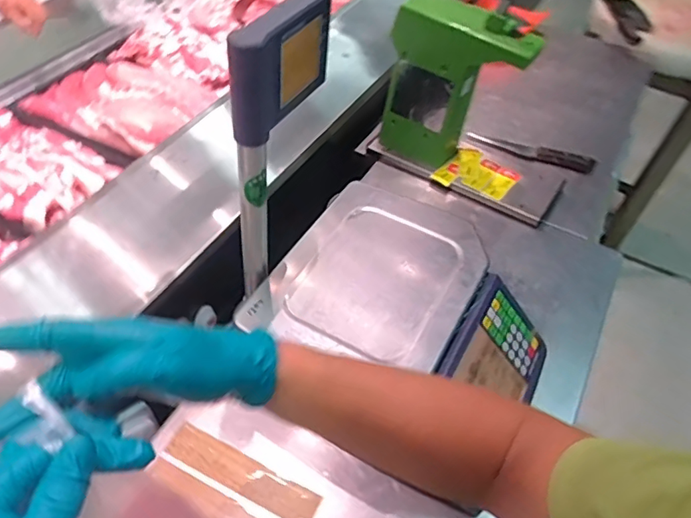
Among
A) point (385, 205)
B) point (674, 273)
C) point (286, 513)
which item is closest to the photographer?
point (286, 513)

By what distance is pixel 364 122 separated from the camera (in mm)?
1078

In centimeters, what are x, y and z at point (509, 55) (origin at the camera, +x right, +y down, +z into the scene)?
(25.9, -32.2, 89.7)

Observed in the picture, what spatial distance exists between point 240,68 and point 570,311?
25.86 inches

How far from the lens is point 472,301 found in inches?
30.06

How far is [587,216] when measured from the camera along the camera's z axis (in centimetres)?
109.4

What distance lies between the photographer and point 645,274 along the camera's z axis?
2.043 m

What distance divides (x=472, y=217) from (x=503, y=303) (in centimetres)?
30.3

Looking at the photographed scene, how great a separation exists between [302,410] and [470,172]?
801mm

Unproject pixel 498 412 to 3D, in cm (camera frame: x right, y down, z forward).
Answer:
(11.2, 11.4, 39.9)

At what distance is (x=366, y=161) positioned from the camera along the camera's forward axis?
1136 mm

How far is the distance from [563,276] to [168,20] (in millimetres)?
1368

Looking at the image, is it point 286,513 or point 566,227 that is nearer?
point 286,513

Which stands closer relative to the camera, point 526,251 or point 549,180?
point 526,251

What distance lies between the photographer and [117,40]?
5.211 ft

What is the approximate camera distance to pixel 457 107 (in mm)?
1028

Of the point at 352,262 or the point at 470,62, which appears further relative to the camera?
the point at 470,62

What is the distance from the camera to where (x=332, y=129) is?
109.1cm

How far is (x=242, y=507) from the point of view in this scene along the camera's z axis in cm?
65.4

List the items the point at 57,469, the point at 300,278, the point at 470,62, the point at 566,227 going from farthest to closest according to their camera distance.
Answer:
the point at 566,227 > the point at 470,62 > the point at 300,278 > the point at 57,469

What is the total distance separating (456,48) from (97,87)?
3.333 ft

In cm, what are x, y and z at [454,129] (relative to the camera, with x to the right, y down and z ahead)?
(21.1, -25.2, 108.5)

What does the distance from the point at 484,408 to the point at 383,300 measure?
12.98 inches
